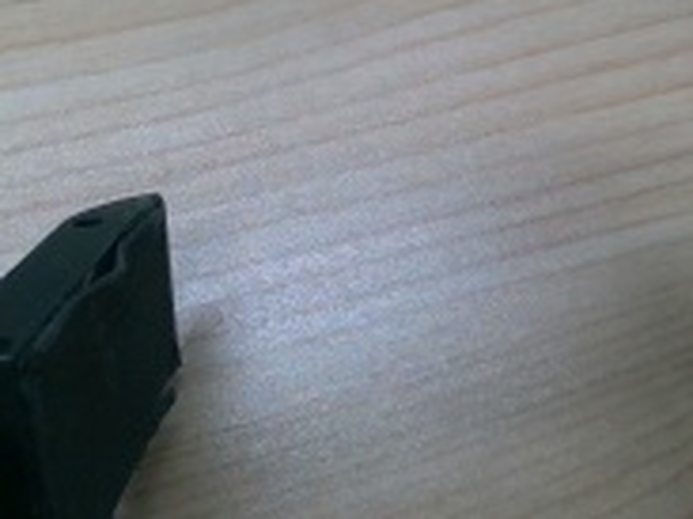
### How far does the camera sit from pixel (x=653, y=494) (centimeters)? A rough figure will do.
10 cm

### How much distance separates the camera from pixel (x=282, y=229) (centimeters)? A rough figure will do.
11 cm

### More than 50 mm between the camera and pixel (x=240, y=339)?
yes

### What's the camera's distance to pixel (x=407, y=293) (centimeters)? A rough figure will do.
11 cm

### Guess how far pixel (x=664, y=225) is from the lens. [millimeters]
112 mm

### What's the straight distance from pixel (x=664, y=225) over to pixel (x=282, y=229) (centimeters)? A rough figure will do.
5 cm

